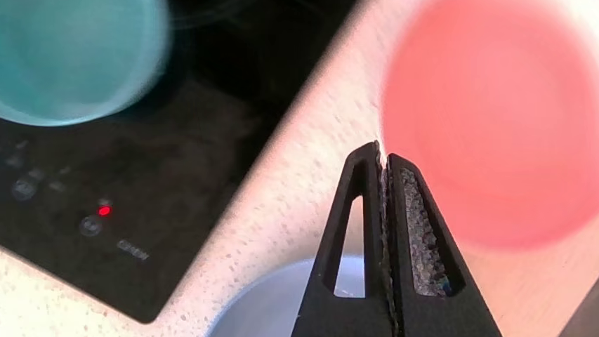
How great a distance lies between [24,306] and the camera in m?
0.317

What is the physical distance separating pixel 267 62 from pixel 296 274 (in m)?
0.147

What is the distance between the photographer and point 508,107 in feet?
1.064

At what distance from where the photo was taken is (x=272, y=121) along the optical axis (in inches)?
12.61

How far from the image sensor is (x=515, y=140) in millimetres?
326

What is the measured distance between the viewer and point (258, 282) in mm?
306

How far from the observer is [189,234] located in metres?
0.322

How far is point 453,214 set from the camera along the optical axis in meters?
0.323

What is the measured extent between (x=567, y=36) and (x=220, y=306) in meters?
0.320

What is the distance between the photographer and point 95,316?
1.051ft

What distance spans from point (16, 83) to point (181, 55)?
0.321 feet

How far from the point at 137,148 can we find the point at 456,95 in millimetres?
225

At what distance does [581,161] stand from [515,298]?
115 mm

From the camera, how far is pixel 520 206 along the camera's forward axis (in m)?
0.329

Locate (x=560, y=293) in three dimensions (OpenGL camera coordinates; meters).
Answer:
(0.205, -0.098, -0.340)

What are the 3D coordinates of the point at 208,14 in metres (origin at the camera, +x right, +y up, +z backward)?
(-0.059, 0.102, -0.310)

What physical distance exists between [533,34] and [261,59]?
19.7 cm

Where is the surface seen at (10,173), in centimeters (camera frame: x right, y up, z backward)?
(-18.6, -0.4, -30.8)
